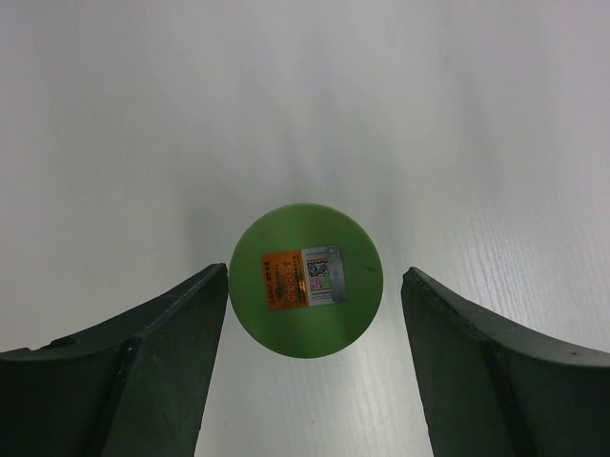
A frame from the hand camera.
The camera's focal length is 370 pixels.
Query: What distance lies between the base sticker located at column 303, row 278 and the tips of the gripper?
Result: around 0.036 m
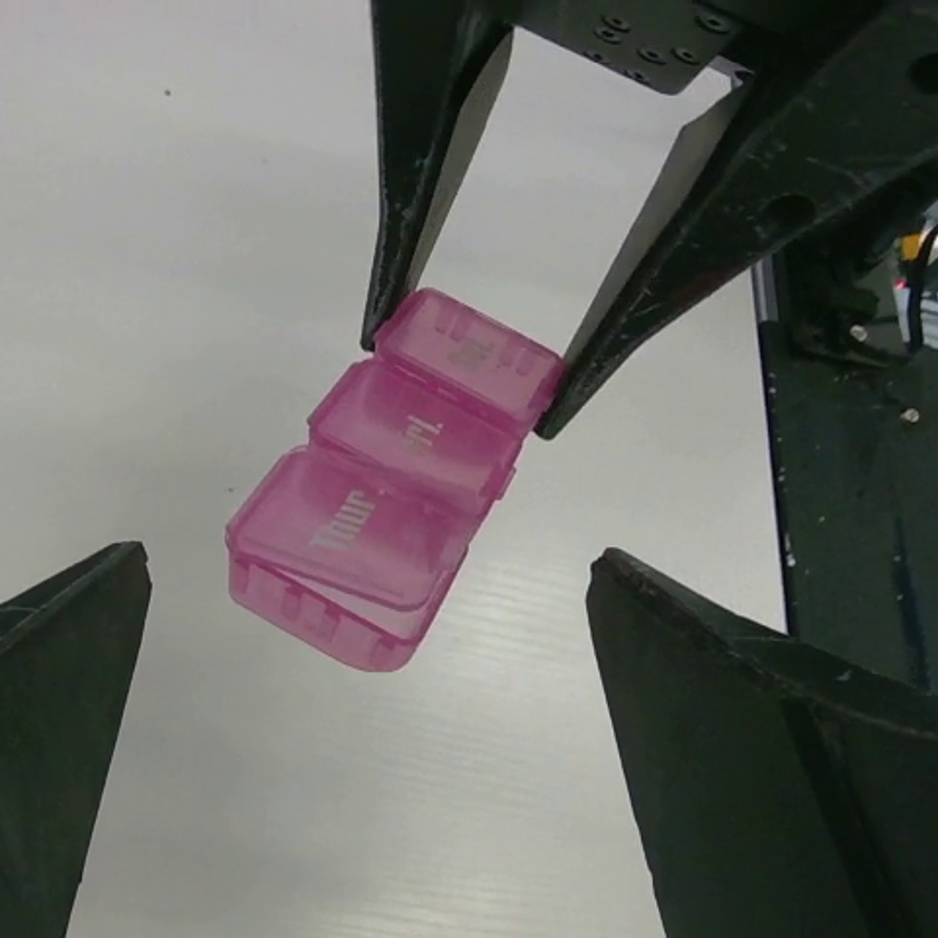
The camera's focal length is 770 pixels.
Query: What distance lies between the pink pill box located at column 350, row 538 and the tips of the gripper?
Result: around 0.016 m
